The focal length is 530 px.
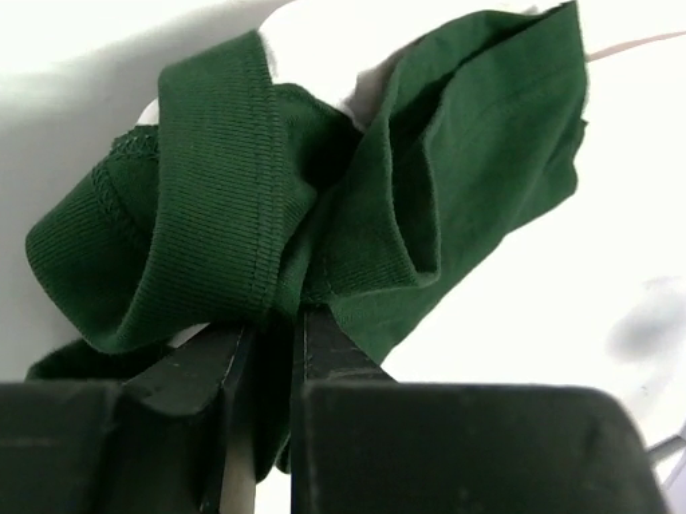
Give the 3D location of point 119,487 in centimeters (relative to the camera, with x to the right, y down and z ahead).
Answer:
(-1.7, 1.7, 3.9)

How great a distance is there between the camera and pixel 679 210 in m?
0.428

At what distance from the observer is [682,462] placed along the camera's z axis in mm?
872

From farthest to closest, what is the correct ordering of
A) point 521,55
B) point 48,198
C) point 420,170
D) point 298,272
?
point 521,55 → point 420,170 → point 48,198 → point 298,272

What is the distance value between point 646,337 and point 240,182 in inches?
20.74

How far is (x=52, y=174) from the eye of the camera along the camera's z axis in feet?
0.512

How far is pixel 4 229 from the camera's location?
15.6cm

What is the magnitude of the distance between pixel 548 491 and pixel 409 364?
29.2 centimetres

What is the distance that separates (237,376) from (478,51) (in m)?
0.177

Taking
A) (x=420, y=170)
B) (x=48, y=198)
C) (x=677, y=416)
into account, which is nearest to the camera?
(x=48, y=198)

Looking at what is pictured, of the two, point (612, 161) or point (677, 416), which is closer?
point (612, 161)

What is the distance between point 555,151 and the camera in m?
0.259

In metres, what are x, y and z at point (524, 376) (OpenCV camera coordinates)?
(0.138, 0.092, 0.417)

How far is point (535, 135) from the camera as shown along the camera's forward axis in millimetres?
234

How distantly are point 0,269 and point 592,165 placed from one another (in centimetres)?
31.4

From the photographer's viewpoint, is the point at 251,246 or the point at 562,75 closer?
the point at 251,246

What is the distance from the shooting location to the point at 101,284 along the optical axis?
0.130m

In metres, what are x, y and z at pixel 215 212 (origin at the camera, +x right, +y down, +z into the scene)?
(-0.027, -0.010, 0.111)

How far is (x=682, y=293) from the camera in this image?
52.6cm

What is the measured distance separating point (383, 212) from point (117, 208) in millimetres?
71

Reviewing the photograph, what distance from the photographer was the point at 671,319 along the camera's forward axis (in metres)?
0.543

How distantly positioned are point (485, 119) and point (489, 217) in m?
0.044

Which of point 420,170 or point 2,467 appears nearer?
point 2,467
